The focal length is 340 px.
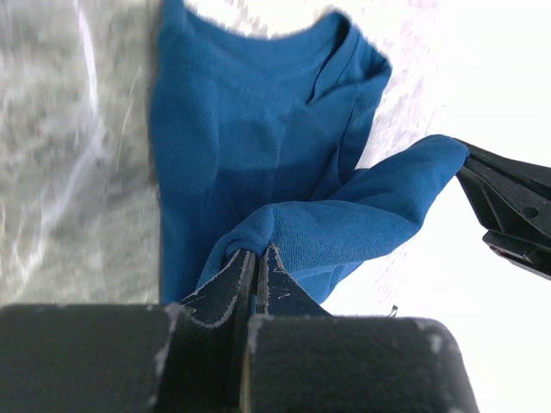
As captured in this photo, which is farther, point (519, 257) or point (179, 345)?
point (519, 257)

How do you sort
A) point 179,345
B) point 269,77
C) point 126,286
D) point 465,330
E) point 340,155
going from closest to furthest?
point 179,345, point 126,286, point 269,77, point 340,155, point 465,330

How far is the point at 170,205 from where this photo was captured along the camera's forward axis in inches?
7.17

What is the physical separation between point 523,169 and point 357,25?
16.2cm

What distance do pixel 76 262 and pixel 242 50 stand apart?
14.0 cm

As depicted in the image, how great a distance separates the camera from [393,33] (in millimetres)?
316

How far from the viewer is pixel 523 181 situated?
0.220 metres

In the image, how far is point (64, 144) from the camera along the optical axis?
13.8cm

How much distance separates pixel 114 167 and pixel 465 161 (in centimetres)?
23.0

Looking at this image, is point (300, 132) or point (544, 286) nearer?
point (300, 132)

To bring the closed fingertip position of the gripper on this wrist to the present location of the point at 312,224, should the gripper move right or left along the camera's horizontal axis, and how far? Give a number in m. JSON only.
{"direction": "right", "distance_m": 0.025}

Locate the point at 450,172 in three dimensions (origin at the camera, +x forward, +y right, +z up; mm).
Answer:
(225, 119, 24)

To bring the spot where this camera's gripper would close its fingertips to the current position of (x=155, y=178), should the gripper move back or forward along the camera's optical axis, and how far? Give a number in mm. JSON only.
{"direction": "forward", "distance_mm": 27}

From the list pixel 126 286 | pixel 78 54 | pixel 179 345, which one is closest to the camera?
pixel 179 345

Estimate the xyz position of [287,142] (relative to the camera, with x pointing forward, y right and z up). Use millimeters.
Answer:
(241, 10, 47)

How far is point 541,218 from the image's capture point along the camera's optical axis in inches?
8.10

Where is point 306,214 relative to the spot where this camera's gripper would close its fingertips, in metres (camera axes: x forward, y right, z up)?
(0.017, 0.022, 0.015)

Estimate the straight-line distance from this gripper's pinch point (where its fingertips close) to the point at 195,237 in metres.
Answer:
0.056

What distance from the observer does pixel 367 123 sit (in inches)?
11.92

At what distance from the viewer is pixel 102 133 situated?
0.484 feet

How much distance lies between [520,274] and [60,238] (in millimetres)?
730

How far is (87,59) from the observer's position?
0.133 meters

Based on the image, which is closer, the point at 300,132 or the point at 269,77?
the point at 269,77

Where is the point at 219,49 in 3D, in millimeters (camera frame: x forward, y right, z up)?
(174, -29, 83)

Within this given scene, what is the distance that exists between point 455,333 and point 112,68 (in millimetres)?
812

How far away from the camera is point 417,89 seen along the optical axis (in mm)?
413

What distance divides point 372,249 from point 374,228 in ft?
0.037
